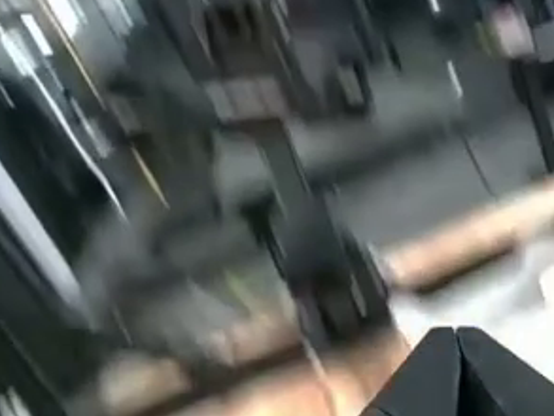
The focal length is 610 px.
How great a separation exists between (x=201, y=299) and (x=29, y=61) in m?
2.541

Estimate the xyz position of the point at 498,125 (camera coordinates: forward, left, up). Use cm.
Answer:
(341.7, -128.1, 48.3)

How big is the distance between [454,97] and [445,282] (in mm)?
447

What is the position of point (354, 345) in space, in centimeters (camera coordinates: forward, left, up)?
(71.5, -9.3, -16.2)

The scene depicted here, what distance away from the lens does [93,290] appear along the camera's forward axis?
1.102 metres

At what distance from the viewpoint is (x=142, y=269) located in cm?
108.7

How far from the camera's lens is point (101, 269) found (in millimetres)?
1120

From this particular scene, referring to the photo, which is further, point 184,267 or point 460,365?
point 184,267

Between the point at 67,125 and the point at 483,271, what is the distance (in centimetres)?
297.0

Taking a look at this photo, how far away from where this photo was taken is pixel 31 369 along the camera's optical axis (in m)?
0.718

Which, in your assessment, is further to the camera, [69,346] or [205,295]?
[205,295]

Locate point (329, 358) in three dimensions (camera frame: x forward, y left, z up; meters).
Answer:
(0.715, -0.063, -0.177)

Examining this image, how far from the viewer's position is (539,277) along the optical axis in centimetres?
60.3

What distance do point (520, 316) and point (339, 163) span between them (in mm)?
586

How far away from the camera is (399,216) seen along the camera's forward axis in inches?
122.75

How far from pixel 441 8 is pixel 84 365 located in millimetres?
2941

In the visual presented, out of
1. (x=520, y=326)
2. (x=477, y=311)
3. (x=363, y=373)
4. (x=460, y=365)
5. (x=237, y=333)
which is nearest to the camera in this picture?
(x=460, y=365)

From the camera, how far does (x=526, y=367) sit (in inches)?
3.13

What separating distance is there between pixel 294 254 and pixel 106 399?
332mm

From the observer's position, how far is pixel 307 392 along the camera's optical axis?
67.3 centimetres

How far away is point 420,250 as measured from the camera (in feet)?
2.791

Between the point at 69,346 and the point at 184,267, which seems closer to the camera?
the point at 69,346

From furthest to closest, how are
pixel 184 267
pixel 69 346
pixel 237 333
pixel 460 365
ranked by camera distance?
pixel 184 267 → pixel 237 333 → pixel 69 346 → pixel 460 365
